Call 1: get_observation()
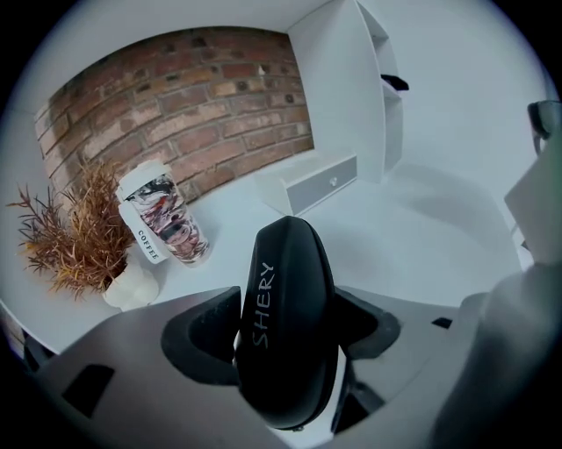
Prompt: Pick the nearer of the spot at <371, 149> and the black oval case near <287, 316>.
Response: the black oval case near <287, 316>

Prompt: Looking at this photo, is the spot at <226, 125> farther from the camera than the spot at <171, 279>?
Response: yes

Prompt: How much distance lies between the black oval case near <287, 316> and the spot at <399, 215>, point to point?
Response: 10.2 inches

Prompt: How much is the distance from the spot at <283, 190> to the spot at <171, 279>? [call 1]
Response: 10.6 inches

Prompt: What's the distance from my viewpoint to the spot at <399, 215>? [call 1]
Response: 7.9 inches

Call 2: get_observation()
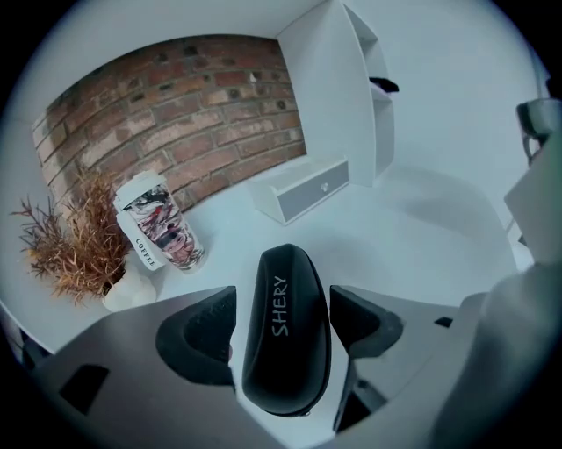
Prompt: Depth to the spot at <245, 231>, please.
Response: 11.0 inches

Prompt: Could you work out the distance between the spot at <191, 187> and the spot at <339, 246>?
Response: 15.0 inches

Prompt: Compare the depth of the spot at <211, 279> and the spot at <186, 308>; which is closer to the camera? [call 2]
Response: the spot at <186, 308>

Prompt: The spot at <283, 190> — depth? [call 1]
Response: 9.0 inches

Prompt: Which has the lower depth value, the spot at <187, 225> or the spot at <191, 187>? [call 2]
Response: the spot at <187, 225>

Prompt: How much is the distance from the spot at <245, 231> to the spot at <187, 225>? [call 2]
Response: 4.6 inches

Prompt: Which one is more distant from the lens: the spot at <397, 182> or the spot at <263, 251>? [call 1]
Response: the spot at <397, 182>

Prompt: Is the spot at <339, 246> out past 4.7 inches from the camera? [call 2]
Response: yes

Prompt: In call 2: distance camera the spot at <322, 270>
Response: 6.8 inches

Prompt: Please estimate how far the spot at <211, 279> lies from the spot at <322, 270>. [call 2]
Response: 7.0 inches

